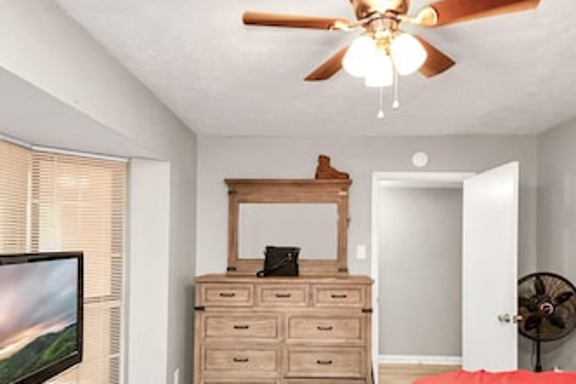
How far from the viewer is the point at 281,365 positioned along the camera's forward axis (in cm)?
305

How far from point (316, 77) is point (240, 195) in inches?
75.7

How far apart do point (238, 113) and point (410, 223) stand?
101 inches

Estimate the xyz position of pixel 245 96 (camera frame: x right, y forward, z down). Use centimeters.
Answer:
(-26, 274, -58)

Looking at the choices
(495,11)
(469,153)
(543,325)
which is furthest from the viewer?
(469,153)

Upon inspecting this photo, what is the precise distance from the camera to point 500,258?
9.70 feet

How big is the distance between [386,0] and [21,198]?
85.6 inches

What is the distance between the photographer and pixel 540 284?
2912mm

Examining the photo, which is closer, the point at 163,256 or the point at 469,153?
the point at 163,256

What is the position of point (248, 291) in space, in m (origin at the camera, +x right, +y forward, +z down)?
(-0.29, 3.15, 0.76)

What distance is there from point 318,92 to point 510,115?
4.85 ft

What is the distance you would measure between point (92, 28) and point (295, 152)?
2019 mm

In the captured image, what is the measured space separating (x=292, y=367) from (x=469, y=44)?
2394 millimetres

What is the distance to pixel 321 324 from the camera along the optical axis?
3.08 meters

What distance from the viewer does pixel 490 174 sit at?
3.15 meters

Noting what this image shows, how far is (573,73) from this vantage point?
2.31 m

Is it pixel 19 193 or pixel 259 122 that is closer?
pixel 19 193

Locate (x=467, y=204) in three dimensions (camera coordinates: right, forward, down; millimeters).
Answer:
(1483, 3418, 117)

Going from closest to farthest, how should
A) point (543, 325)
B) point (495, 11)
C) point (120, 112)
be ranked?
point (495, 11) < point (120, 112) < point (543, 325)

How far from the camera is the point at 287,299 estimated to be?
123 inches

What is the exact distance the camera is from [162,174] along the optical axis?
9.92 feet

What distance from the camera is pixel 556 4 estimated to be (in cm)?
167
